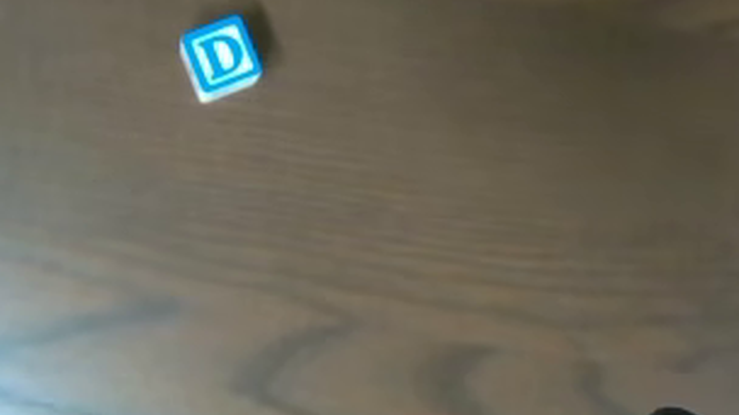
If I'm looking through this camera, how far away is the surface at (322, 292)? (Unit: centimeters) The depth is 40 centimeters.
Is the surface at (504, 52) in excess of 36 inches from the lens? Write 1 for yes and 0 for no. 0
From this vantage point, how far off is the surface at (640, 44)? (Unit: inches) Close to 17 inches.
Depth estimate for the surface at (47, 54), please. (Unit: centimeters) It's roughly 36 centimeters from the lens.
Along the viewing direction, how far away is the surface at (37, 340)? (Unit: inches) 14 inches or so.
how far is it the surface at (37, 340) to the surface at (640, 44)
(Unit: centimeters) Around 34 centimeters.
